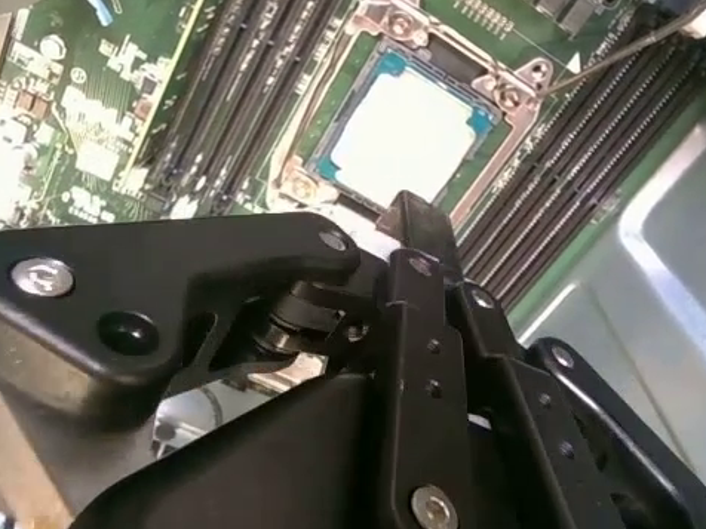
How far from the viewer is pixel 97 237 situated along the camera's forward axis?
0.080 meters

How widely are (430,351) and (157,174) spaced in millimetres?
160

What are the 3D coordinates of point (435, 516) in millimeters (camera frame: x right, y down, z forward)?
(9, 27, 63)

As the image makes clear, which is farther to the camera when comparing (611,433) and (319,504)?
(611,433)

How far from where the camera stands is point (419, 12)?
0.635ft

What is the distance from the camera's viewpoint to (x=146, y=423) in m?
0.072

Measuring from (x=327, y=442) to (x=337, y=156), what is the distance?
0.514ft

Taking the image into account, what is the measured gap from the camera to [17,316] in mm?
63

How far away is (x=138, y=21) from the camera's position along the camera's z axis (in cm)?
20.2

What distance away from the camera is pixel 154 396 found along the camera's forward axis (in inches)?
2.72

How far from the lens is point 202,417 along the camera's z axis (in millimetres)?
300

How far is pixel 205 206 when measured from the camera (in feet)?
0.742

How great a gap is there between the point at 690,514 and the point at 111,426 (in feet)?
0.272

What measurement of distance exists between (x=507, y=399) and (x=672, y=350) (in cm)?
11.5

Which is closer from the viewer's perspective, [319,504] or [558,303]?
[319,504]

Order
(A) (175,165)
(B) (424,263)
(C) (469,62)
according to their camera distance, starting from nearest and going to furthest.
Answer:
(B) (424,263) → (C) (469,62) → (A) (175,165)

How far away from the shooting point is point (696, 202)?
201mm

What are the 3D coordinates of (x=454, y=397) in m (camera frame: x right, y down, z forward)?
(0.014, 0.019, 0.082)

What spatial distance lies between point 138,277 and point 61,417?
1.9cm

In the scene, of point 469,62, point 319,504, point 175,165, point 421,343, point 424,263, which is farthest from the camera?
point 175,165

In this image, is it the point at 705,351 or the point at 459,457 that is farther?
the point at 705,351

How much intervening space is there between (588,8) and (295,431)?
17.8 centimetres

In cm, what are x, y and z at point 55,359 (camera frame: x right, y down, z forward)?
(-3.1, 1.0, 6.3)
